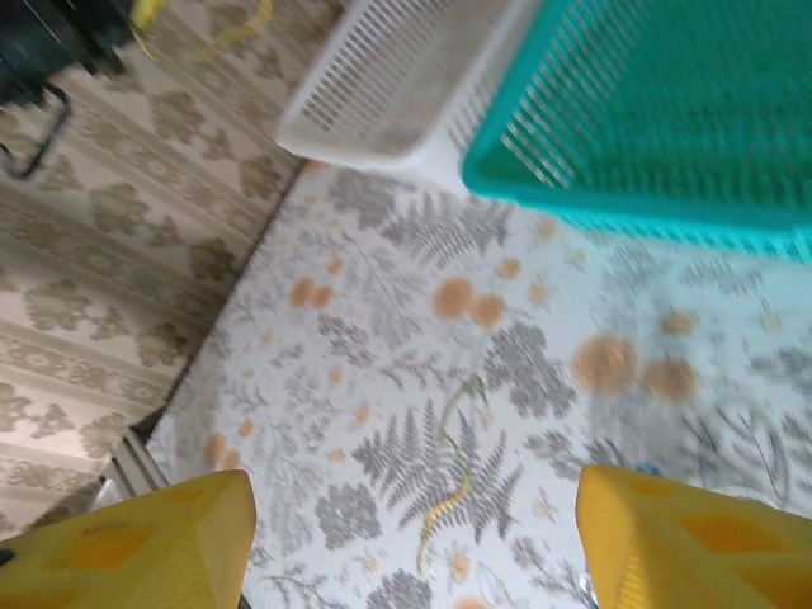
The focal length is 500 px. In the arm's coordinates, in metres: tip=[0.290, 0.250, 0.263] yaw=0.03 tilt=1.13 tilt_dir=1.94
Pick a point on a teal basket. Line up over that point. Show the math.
Teal basket: pixel (647, 117)
Spot straight below the gripper: (686, 575)
Offset right in the picture ≈ 0.070 m, ignoring height (the point only appears left of the landing spot because of the viewpoint)
Offset up in the picture ≈ 0.313 m
Picture right, in the arm's axes = (cos(yaw), sin(yaw)) = (cos(0.03), sin(0.03)) = (1.000, 0.030)
Picture up, in the arm's axes = (-sin(yaw), cos(yaw)) = (-0.030, 1.000)
Move = offset right × picture right + offset up × picture up = 0.070 × (1.000, 0.030) + 0.313 × (-0.030, 1.000) = (0.061, 0.315) m
New position = tip + move = (0.290, 0.250) + (0.061, 0.315) = (0.351, 0.565) m
Distance to move = √(0.061² + 0.315²) = 0.321 m
Lined up before the move (within 0.02 m)? 0.321 ≥ 0.02, so no
